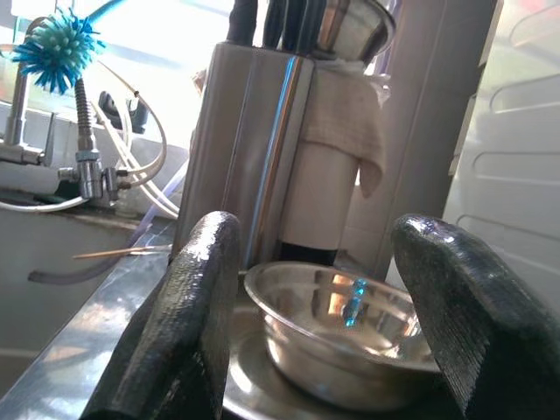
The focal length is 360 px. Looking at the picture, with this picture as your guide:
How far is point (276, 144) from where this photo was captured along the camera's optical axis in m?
0.338

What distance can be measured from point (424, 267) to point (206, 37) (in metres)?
0.599

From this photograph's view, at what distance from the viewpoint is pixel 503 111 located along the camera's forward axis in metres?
0.435

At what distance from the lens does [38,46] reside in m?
0.349

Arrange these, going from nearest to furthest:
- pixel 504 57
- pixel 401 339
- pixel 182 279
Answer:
pixel 182 279
pixel 401 339
pixel 504 57

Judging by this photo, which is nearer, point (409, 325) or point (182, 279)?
point (182, 279)

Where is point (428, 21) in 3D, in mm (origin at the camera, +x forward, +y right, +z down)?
(621, 273, -335)

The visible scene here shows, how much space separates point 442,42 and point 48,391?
2.411 feet

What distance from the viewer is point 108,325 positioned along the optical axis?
0.768ft

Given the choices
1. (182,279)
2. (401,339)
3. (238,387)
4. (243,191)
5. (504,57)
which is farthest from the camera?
(504,57)

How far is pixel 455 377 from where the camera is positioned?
7.0 centimetres

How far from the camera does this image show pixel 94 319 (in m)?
0.238

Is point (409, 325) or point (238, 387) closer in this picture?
point (238, 387)

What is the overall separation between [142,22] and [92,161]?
0.306 metres

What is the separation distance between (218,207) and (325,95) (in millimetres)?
215

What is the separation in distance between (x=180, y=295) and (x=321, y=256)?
17.28 inches

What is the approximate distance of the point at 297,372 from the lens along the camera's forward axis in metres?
0.193

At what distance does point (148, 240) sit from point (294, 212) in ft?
0.633

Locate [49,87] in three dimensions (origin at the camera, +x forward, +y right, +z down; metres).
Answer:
(0.379, -0.255, -0.131)

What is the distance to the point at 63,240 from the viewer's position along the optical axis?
19.77 inches

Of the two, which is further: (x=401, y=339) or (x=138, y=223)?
(x=138, y=223)

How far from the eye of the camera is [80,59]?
1.204 feet

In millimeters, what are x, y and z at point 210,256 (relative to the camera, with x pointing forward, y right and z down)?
(71, -14, 11)
